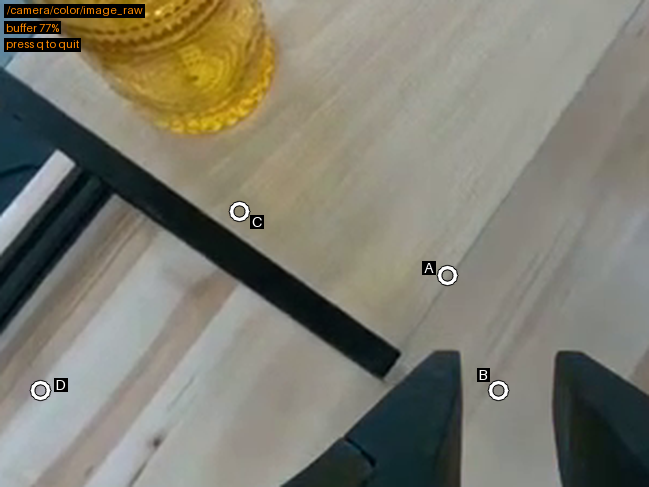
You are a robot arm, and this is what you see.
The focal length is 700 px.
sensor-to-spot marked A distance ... 27.3 cm
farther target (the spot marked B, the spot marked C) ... the spot marked B
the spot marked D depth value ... 43.6 cm
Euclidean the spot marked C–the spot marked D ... 21.9 cm
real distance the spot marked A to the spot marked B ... 15.8 cm
